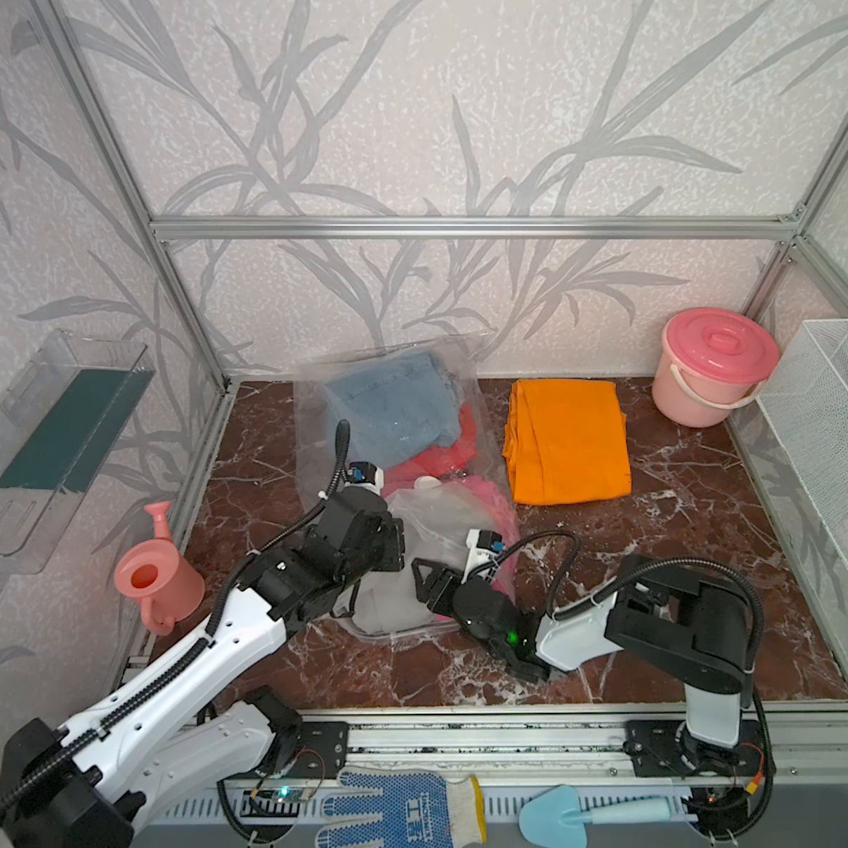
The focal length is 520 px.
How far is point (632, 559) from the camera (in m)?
0.541
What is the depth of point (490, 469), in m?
1.036
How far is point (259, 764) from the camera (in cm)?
63.3
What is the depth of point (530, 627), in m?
0.706
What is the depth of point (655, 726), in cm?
76.4
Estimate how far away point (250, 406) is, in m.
1.185
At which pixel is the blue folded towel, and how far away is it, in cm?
(396, 407), 103.9 cm
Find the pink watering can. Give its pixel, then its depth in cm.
(168, 584), 79.7 cm
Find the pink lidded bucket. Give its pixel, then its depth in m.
(713, 362), 1.000 m
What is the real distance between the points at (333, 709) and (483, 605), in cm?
32.2
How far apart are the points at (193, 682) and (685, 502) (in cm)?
89.7
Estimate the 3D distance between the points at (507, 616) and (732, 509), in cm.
58.6
